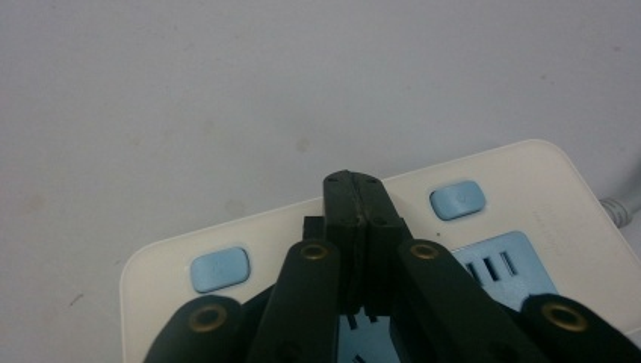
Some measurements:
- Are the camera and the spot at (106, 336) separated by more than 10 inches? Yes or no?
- no
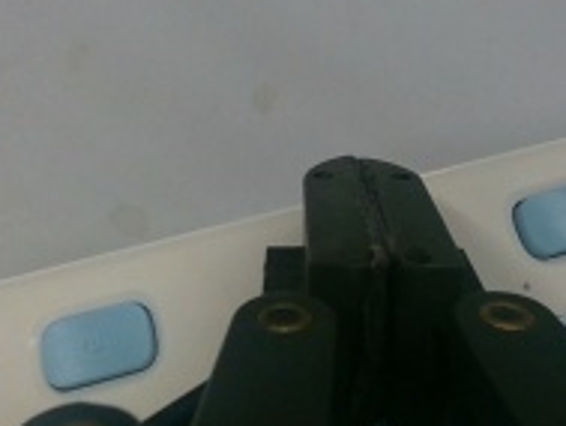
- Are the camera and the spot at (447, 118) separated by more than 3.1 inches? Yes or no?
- yes
